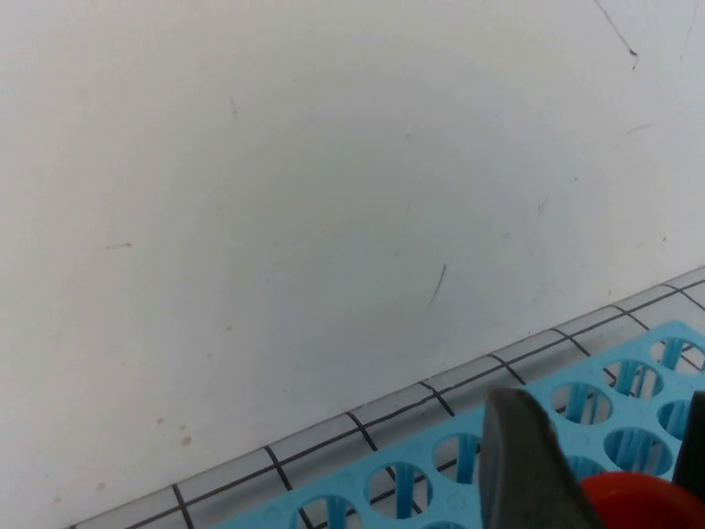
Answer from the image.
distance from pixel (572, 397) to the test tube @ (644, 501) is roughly 208 millimetres
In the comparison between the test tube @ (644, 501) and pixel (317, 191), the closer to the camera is the test tube @ (644, 501).
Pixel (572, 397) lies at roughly 312 millimetres from the camera.
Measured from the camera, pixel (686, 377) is 317 millimetres away.
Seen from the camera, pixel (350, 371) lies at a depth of 351 millimetres.
